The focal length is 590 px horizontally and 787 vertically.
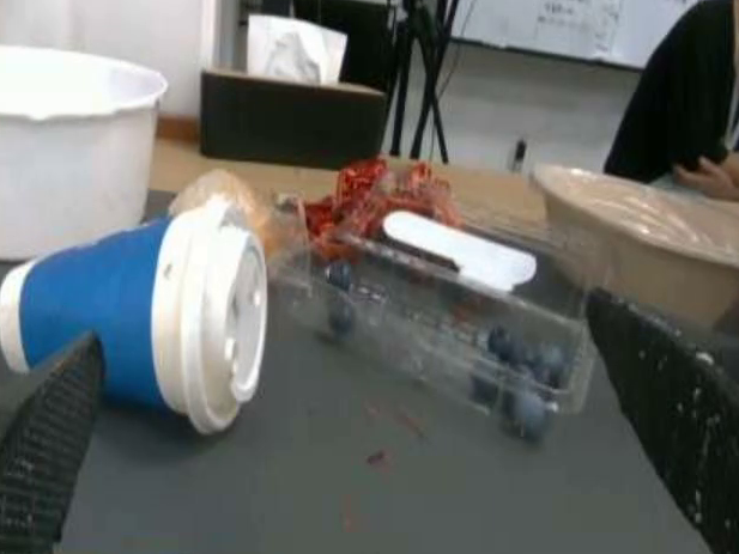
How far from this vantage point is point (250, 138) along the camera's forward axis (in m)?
0.694

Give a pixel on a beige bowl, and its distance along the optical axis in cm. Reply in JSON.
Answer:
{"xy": [666, 244], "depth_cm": 44.5}

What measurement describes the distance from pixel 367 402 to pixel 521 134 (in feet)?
9.299

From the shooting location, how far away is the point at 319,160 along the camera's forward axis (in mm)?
725

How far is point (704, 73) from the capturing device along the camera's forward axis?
67.07 inches

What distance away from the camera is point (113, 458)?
26.1 cm

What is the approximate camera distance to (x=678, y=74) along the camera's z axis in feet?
5.752

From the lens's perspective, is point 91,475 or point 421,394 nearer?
point 91,475

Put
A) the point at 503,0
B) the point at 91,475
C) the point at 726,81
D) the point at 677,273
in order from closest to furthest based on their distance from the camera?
the point at 91,475 < the point at 677,273 < the point at 726,81 < the point at 503,0

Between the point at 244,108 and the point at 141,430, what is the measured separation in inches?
17.81

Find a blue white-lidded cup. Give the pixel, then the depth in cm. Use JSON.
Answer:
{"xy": [138, 322], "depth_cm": 24.4}

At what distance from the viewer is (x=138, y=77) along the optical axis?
0.511 metres

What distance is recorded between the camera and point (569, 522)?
0.952 feet

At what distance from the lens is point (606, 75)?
9.737ft

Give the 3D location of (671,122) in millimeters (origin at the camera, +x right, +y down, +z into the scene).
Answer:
(850, -331, 1777)

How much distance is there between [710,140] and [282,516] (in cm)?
179.5

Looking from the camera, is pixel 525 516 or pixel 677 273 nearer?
pixel 525 516

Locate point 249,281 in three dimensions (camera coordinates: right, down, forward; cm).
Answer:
(-6.0, 0.2, 28.3)

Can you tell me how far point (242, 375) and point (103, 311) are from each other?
0.224 ft
